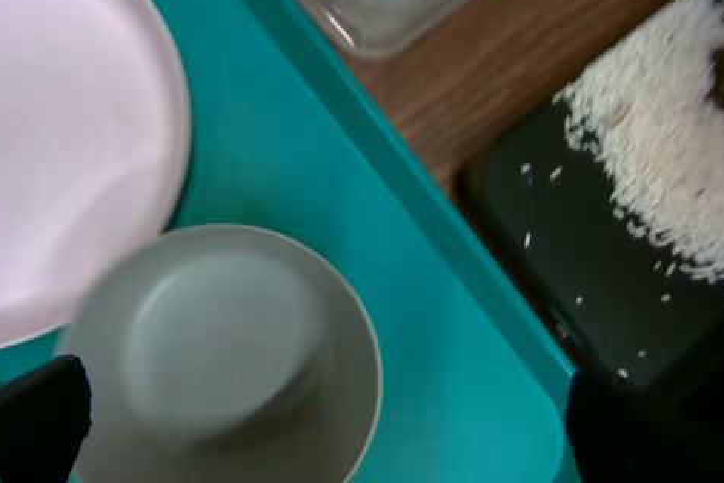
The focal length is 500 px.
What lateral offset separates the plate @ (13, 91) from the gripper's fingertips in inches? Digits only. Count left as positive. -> +5.6
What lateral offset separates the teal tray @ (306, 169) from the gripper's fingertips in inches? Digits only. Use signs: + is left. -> +0.4
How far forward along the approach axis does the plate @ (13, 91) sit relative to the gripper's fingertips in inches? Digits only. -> 5.9
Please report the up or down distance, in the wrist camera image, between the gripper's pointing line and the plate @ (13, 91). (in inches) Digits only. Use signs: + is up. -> +0.8
